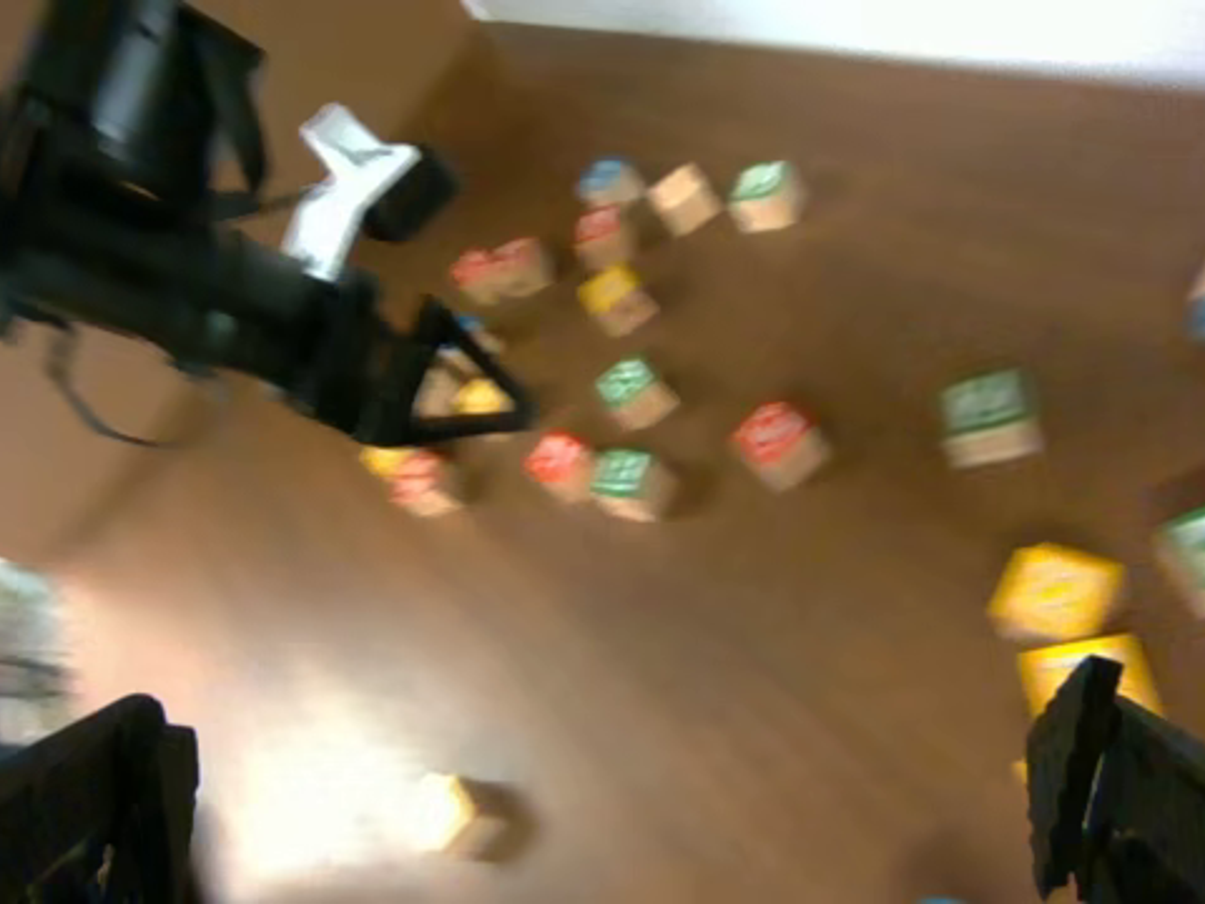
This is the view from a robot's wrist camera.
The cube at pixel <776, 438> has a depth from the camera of 42.0 cm.
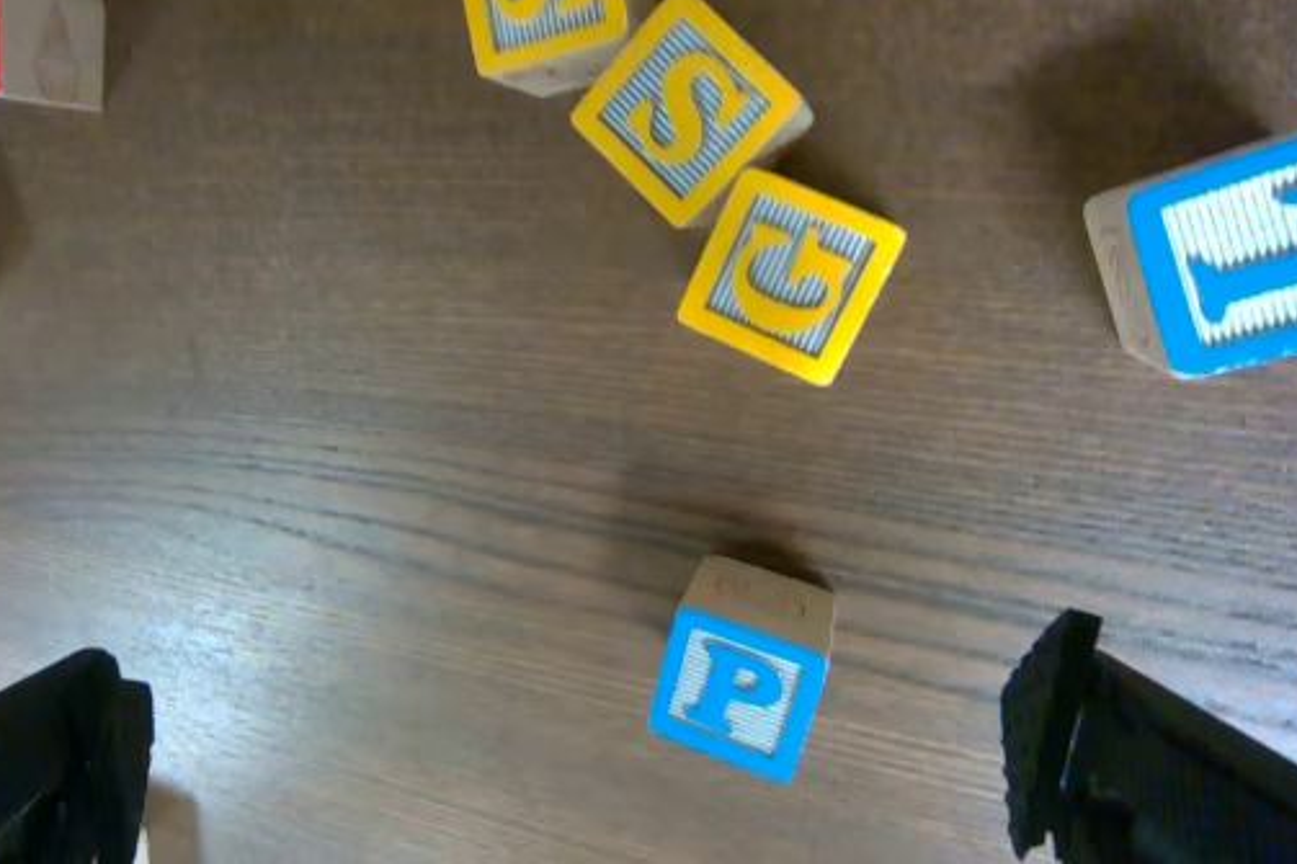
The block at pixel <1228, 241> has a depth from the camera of 12.2 cm.
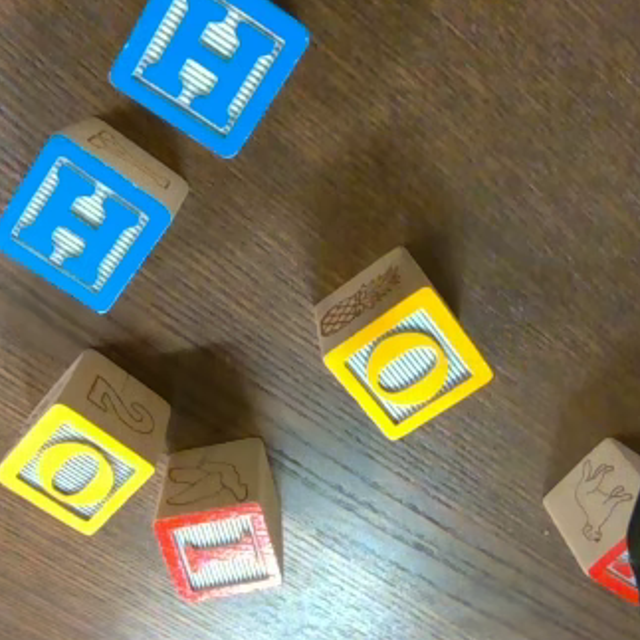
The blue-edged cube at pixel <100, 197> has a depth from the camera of 13.6 cm.
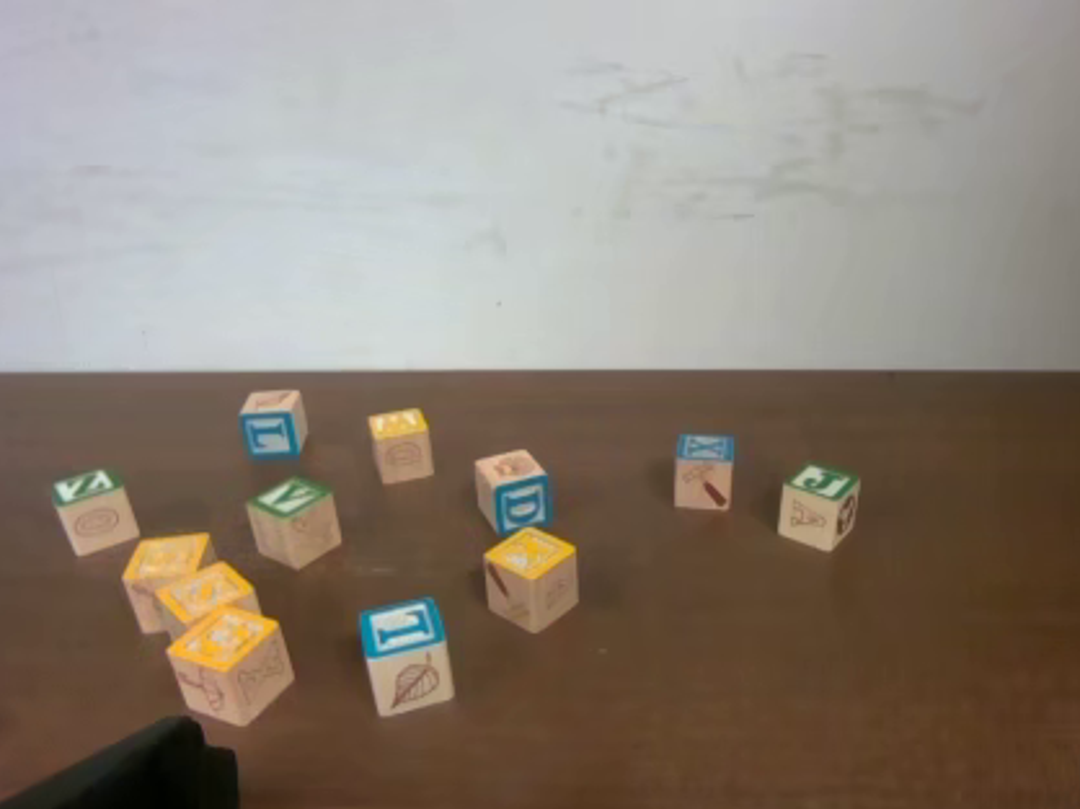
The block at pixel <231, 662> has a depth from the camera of 31.2 cm.
